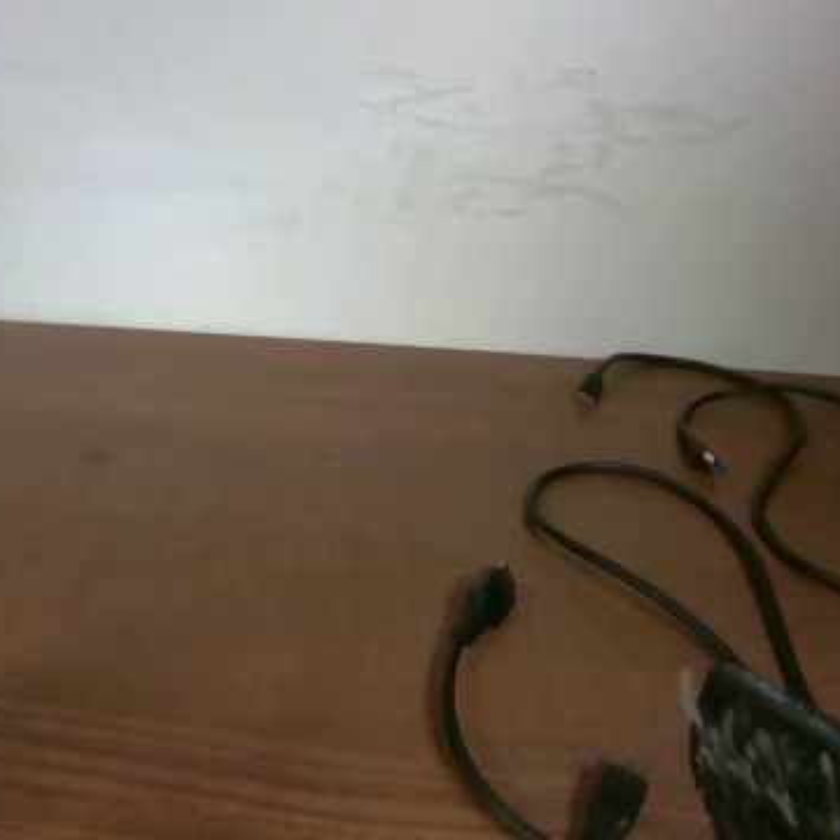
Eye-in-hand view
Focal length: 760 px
Give the along-axis distance from the fingertip plane to the small plug at 488,603. Give it in inches. Just the number. Answer: 8.6
Sideways distance, fingertips to the small plug at 488,603 (inches)? Just the number. Positive means left. Answer: -2.8
